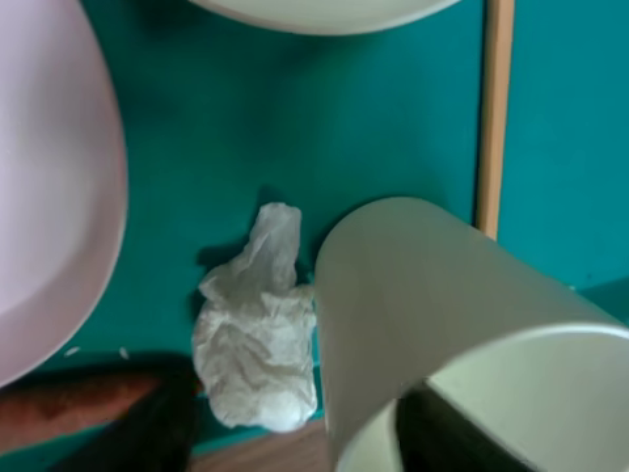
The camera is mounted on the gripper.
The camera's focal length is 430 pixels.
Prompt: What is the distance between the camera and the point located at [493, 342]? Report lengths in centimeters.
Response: About 7.6 cm

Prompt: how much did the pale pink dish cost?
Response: i can't tell its price from a photo.

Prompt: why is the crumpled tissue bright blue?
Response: it's actually white, not blue.

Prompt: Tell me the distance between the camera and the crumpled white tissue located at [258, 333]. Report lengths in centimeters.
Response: About 14.9 cm

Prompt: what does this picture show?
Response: a close-up of a green surface with a crumpled white tissue, a pale cup-like object, parts of a pinkish dish and a white dish, a thin wooden stick and something reddish-orange near the dark gripper fingers.

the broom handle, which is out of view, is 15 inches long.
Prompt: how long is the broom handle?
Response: the broom handle is 15 inches long.

